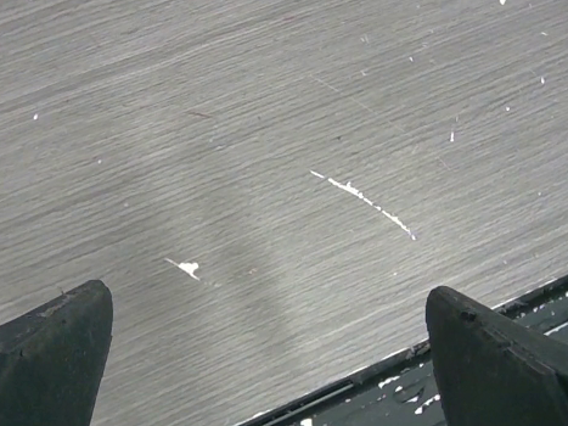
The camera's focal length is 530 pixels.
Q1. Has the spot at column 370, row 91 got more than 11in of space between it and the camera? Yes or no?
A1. yes

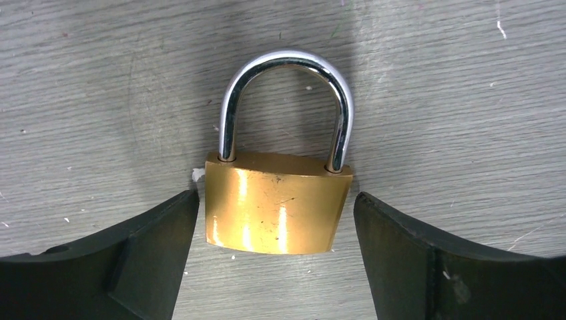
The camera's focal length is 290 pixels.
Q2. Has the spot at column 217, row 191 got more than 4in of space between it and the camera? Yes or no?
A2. yes

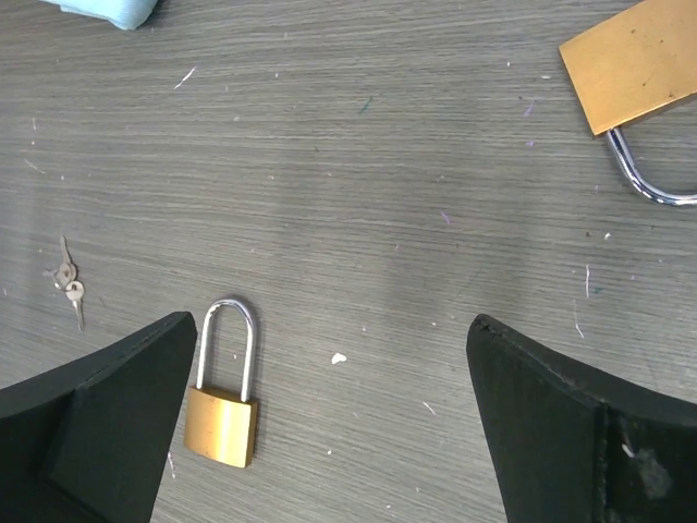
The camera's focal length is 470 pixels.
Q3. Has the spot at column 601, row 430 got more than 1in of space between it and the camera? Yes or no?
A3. yes

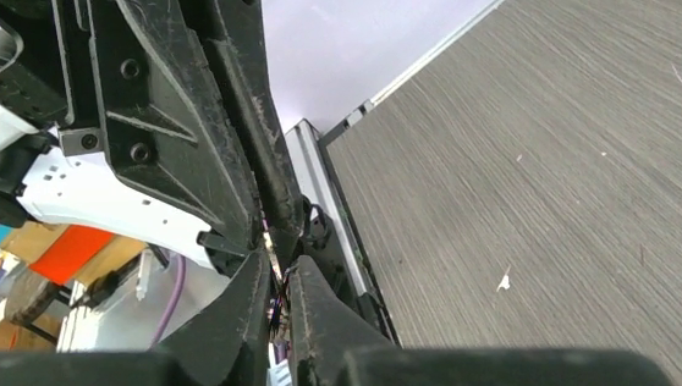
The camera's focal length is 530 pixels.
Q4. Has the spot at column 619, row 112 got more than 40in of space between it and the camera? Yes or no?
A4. no

